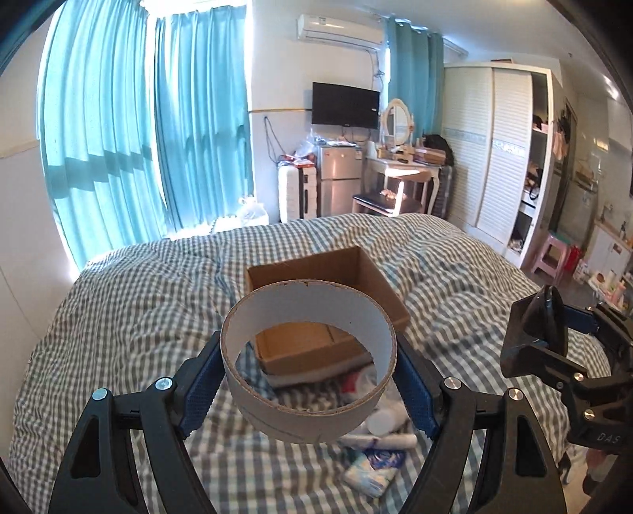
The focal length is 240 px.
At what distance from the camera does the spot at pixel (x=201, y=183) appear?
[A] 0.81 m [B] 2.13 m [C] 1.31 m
B

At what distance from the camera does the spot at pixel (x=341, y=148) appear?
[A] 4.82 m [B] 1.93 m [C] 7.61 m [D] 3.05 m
B

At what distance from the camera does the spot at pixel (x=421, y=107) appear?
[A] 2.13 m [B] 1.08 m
A

